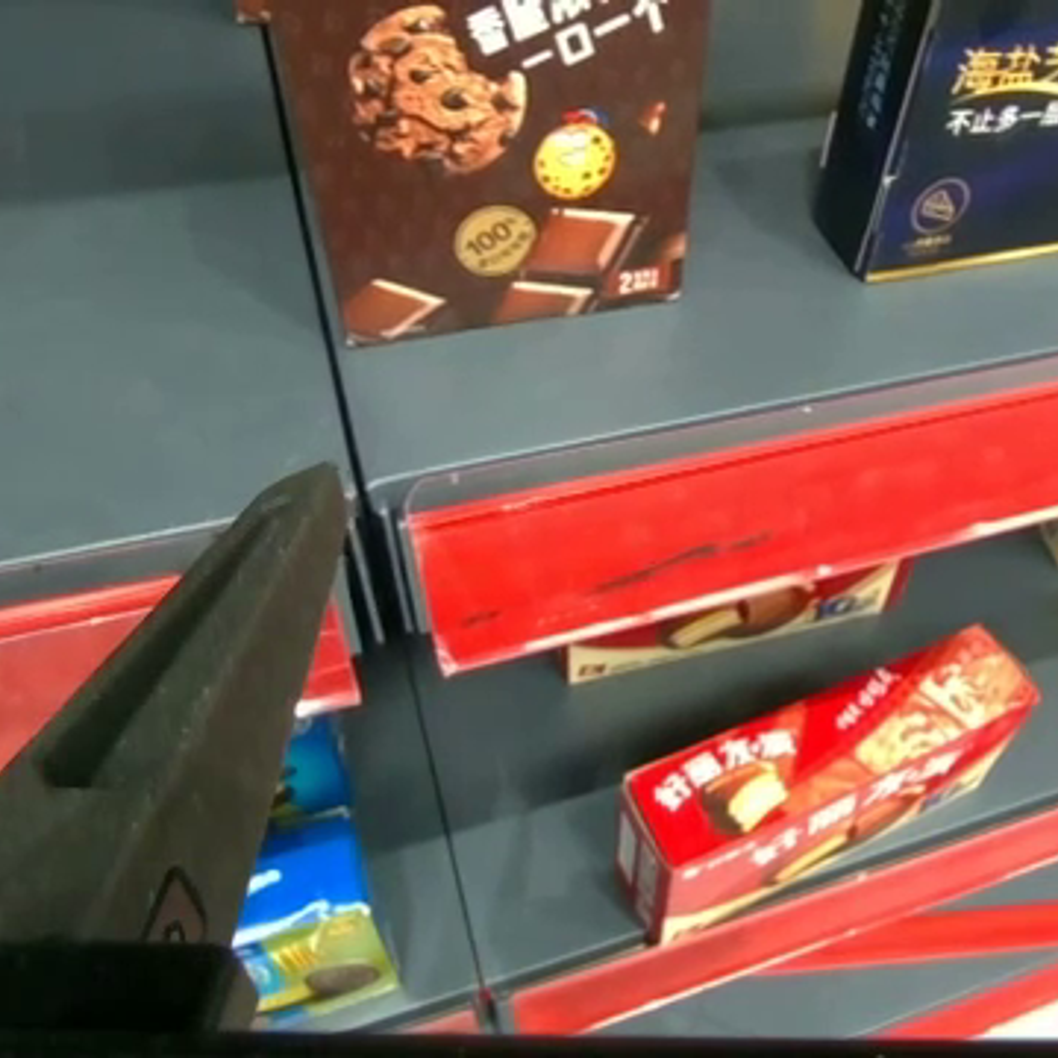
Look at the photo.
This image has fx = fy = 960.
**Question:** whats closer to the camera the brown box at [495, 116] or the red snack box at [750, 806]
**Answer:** The brown box

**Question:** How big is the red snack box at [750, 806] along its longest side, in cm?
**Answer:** Roughly 23.8 cm

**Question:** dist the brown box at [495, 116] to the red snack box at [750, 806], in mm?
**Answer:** Roughly 359 mm

